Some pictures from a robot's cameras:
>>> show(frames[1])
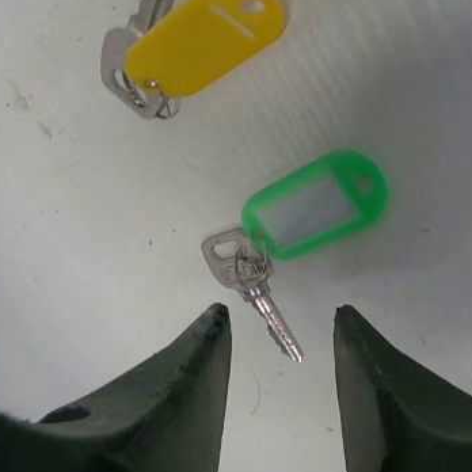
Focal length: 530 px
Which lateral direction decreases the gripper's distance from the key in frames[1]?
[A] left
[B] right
A
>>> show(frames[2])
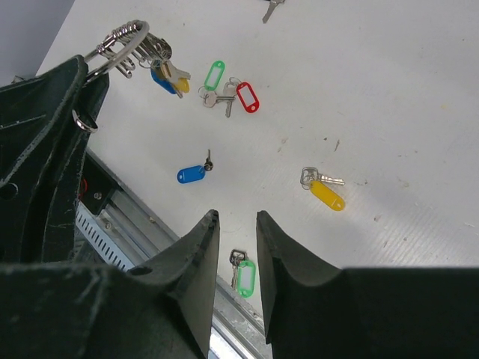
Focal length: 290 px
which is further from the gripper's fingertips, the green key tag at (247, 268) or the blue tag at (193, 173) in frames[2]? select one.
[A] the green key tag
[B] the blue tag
B
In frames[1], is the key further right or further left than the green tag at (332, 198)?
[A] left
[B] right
A
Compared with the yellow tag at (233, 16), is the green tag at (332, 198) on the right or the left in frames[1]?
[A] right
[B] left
A
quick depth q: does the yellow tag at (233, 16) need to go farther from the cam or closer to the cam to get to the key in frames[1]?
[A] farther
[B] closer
A
